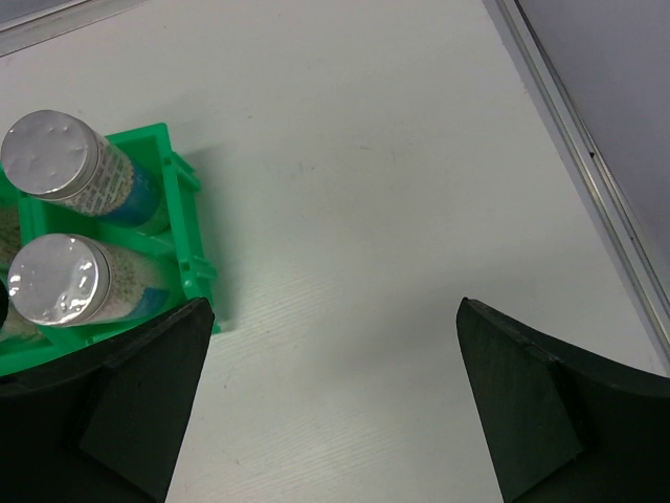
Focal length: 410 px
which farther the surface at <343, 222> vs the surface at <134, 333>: the surface at <343, 222>
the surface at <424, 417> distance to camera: 38 centimeters
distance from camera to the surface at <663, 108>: 35 centimeters
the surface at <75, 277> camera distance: 25 centimeters
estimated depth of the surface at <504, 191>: 40 centimeters
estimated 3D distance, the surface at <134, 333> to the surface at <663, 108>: 44 centimeters
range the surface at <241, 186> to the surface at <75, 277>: 19 centimeters
